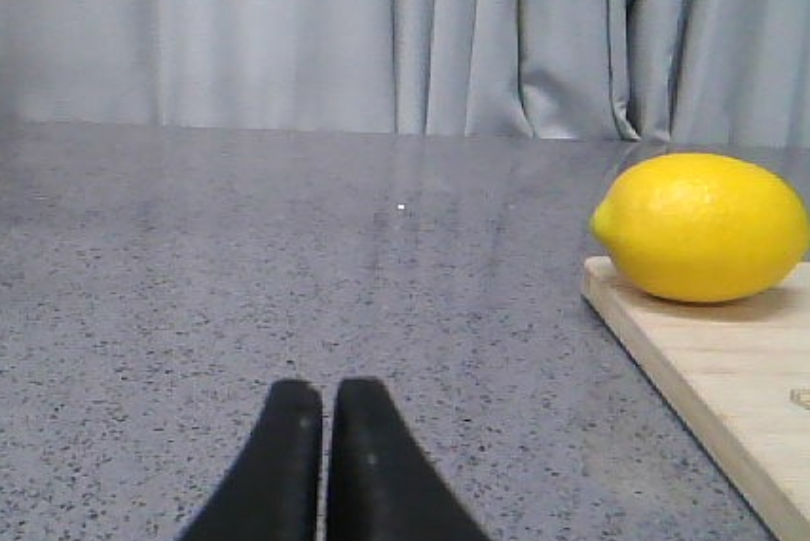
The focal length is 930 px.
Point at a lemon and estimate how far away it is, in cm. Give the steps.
Position in the image: (702, 226)
Edge pixels: (702, 152), (702, 302)
Size in pixels = 302 - 152 = 150 px
Actual size ≈ 6.4 cm
Distance = focal length · actual size / size in pixels = 930 · 6.4 / 150 = 39.7 cm
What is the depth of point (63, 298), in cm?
42.6
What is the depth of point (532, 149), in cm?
74.8
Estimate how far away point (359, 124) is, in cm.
77.8
